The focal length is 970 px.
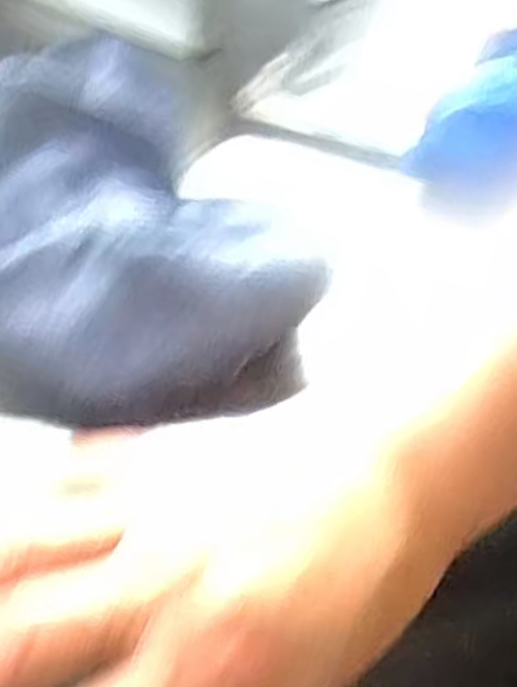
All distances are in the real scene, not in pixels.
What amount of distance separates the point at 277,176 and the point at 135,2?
133mm

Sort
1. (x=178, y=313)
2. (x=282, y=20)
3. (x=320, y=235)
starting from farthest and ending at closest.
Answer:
(x=282, y=20) > (x=320, y=235) > (x=178, y=313)

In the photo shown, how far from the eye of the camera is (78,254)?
0.346 meters

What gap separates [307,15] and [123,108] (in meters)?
0.247

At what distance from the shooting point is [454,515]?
0.891 feet

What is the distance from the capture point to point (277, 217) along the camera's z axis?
1.668ft

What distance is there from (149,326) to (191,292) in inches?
0.78

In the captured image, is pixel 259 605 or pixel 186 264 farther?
pixel 186 264

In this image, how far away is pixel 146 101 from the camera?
42.6cm

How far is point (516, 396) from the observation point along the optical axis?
0.887 feet

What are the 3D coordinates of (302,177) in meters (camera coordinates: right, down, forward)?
(0.022, -0.082, 0.492)

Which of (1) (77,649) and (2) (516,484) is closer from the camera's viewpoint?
(1) (77,649)

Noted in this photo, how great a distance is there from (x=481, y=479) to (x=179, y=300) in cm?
12.6

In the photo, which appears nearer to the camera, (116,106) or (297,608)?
(297,608)

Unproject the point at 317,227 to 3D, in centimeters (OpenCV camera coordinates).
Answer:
(3.0, -5.8, 50.2)

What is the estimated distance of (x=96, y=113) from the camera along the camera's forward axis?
401 mm

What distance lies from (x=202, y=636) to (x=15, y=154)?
8.60 inches

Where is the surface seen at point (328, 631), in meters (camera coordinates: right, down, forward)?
(0.019, 0.077, 0.254)

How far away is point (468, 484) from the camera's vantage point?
27.2 cm

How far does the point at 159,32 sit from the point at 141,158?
178mm

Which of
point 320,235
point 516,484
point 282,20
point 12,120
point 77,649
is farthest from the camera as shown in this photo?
point 282,20

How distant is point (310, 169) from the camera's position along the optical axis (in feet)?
1.600

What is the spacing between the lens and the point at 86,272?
13.42 inches
